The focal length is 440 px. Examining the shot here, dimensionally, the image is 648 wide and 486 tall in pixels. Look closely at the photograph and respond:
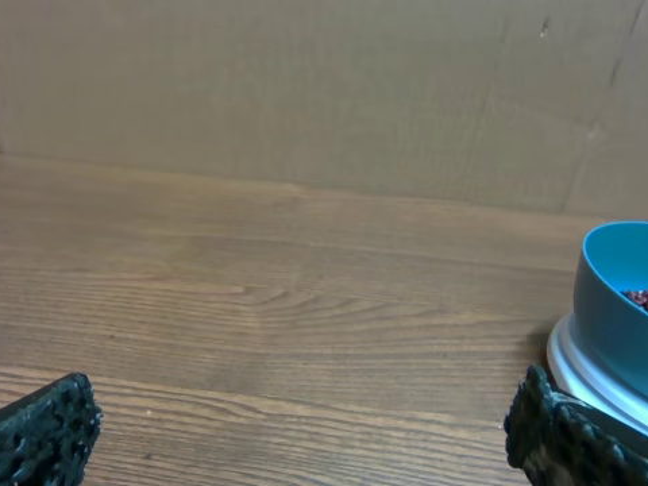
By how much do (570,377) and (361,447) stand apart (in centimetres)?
15.9

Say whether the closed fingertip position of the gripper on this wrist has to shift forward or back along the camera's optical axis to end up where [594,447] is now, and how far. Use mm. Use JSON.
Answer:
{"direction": "back", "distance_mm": 23}

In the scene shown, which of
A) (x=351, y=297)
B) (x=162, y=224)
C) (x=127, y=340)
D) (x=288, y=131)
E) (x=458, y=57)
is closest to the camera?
(x=127, y=340)

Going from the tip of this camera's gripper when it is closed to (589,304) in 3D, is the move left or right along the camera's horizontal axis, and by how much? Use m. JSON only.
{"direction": "right", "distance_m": 0.179}

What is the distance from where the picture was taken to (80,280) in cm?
38.5

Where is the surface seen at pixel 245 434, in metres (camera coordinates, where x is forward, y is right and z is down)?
(0.271, -0.049, 0.119)

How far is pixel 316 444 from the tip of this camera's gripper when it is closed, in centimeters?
19.7

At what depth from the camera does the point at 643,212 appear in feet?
2.042

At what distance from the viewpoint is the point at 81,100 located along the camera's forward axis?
1.891ft

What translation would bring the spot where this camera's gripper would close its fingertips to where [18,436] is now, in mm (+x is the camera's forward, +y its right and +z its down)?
(-25, -47, -2)

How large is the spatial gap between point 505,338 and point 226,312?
238mm

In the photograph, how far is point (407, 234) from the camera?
1.708ft

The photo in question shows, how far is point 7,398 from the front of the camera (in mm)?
273

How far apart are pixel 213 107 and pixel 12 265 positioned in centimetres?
30.5

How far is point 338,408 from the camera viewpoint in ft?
0.972

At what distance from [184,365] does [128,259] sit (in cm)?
15.6

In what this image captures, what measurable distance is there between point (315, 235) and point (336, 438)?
257 millimetres

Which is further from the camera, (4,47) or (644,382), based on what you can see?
(4,47)

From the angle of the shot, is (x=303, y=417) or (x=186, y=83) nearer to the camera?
(x=303, y=417)

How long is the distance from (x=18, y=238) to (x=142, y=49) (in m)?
0.275

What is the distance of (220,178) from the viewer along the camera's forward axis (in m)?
0.605

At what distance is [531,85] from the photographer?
54.7cm

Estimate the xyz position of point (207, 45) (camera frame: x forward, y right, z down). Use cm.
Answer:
(53.8, -14.5, -24.5)

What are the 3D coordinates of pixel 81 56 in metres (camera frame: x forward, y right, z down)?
(0.549, -0.310, -0.239)

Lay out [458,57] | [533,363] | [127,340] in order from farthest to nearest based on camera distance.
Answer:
[458,57] → [533,363] → [127,340]

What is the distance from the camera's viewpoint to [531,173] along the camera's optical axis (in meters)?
0.602

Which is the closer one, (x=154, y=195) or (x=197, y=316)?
(x=197, y=316)
